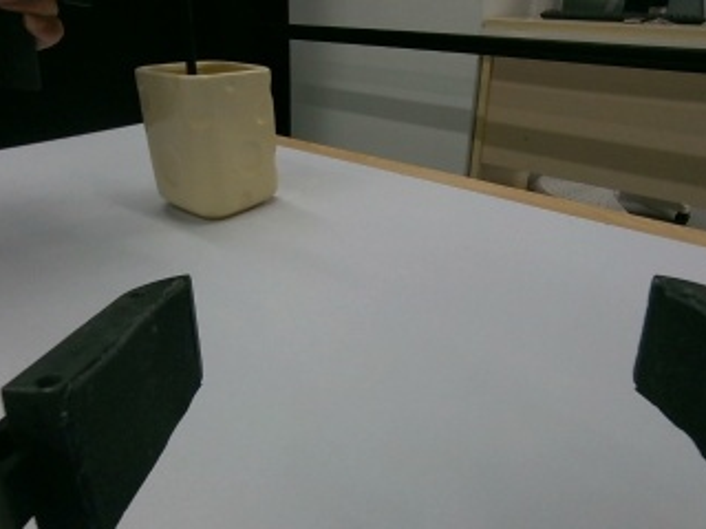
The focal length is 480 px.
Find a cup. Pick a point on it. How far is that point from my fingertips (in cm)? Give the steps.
Where the fingertips would meet: at (411, 300), depth ≈ 11.2 cm
Cup: at (208, 133), depth ≈ 34.5 cm
Ahead = object depth - fingertip depth = 34.5 - 11.2 = 23.3 cm
Right of the fingertips ≈ -12.8 cm
Down from the fingertips ≈ -10.4 cm
Total distance = √(ahead² + right² + down²) = √(23.3² + (-12.8)² + (-10.4)²) = 28.5 cm
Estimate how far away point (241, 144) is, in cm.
36.6
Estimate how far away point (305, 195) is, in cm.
43.8
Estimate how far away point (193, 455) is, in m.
0.19
